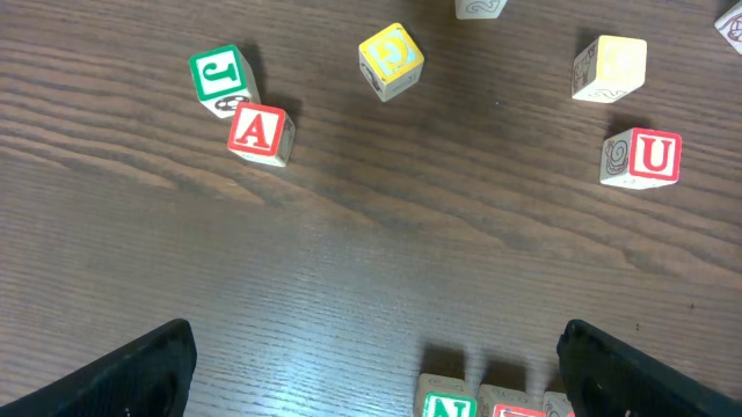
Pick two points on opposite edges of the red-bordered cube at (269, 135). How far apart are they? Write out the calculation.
Real size ≈ 3.7 cm
Endpoints: (232, 128), (292, 140)
Apparent size = √((292 − 232)² + (140 − 128)²) = 61 px
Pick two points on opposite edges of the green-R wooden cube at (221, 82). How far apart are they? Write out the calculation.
Real size ≈ 3.4 cm
Endpoints: (196, 90), (251, 73)
Apparent size = √((251 − 196)² + (90 − 73)²) = 58 px
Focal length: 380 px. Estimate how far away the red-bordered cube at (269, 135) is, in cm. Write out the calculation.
Depth = focal length × real size / apparent size = 380 × 3.7 / 61 = 23.0 cm
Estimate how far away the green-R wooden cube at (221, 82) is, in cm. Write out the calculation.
Depth = focal length × real size / apparent size = 380 × 3.4 / 58 = 22.3 cm
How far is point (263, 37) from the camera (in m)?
0.260
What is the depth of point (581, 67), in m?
0.246
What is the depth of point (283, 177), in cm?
25.2
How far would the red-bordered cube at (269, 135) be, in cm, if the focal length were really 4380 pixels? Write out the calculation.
Depth = focal length × real size / apparent size = 4380 × 3.7 / 61 = 265.7 cm
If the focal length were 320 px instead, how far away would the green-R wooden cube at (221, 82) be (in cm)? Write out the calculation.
Depth = focal length × real size / apparent size = 320 × 3.4 / 58 = 18.8 cm
